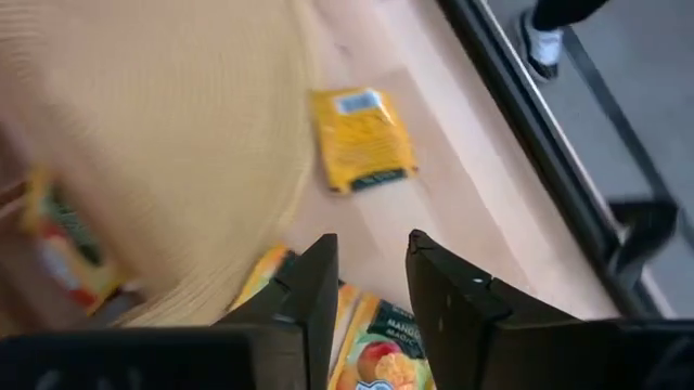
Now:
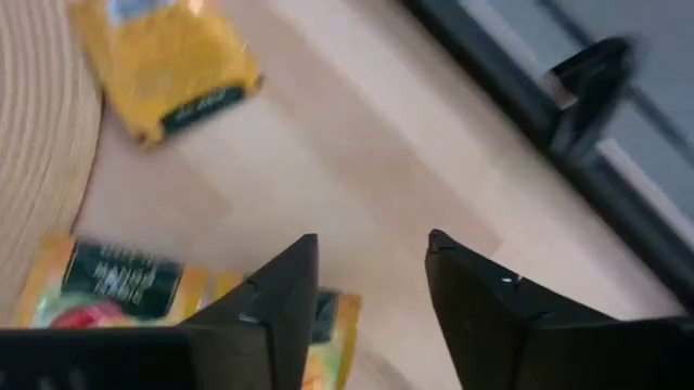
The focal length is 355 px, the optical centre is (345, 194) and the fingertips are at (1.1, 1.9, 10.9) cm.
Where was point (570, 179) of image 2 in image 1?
[612, 295]
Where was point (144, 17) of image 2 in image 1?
[356, 112]
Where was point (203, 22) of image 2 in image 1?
[390, 124]
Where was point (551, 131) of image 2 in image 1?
[607, 255]
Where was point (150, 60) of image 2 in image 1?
[353, 140]
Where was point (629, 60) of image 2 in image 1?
[674, 218]
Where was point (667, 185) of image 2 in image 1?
[683, 316]
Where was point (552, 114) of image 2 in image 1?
[609, 241]
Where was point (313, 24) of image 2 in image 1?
[457, 137]
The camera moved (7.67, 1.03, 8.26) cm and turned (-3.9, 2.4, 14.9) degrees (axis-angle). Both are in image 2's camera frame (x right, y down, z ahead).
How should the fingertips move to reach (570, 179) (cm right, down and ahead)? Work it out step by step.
In image 1: (612, 295)
Lens distortion: small
With the camera's turn undone = (612, 295) rotated by (3.9, -2.4, -14.9) degrees = (600, 200)
Parallax in x = 600 - 570 = 30 px
Pixels from centre = 600 - 345 = 255 px
Depth = (focal length * move right - pixels from centre * move ahead) / parallax = (355 * 7.67 - 255 * 8.26) / 30 = (2722.85 - 2106.3) / 30 = 616.55 / 30 = 20.6 cm
Right of the camera = (x - centre x) * depth / focal length = (570 - 345) * 20.6 / 355 = 13.1 cm
Down from the camera = (y - centre y) * depth / focal length = (179 - 194) * 20.6 / 355 = -0.9 cm
Offset = (right, down, depth) - fingertips = (13.1, -0.9, 20.6) - (1.1, 1.9, 10.9) = (12.0, -2.8, 9.7) cm
Would the fingertips close on that exact spot? no
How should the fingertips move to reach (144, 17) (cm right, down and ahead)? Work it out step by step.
In image 1: (356, 112)
Lens distortion: small
With the camera's turn undone = (356, 112) rotated by (3.9, -2.4, -14.9) degrees = (316, 88)
Parallax in x = 316 - 144 = 172 px
Pixels from centre = 316 - 345 = -29 px
Depth = (focal length * move right - pixels from centre * move ahead) / parallax = (355 * 7.67 - (-29) * 8.26) / 172 = (2722.85 - (-239.54)) / 172 = 2962.39 / 172 = 17.2 cm
Right of the camera ≈ -9.9 cm
Down from the camera ≈ -8.7 cm
Offset = (right, down, depth) - fingertips = (-9.9, -8.7, 17.2) - (1.1, 1.9, 10.9) = (-11.0, -10.6, 6.3) cm
Would the fingertips close on that exact spot? no
